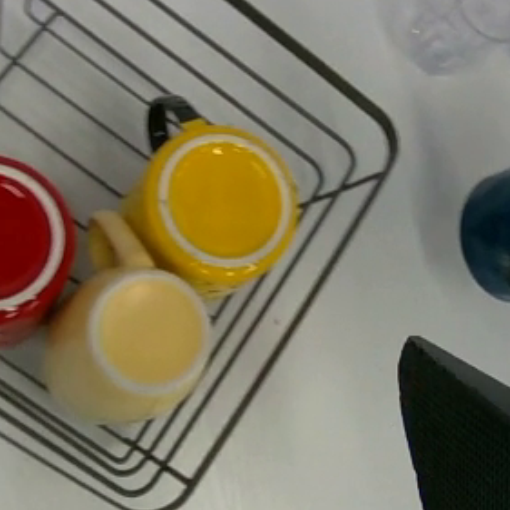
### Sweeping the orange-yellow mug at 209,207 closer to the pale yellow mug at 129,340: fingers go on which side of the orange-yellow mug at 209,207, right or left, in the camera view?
Right.

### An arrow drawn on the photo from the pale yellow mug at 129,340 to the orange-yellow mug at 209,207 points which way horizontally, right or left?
Right.

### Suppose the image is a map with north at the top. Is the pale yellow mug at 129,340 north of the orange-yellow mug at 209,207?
No.

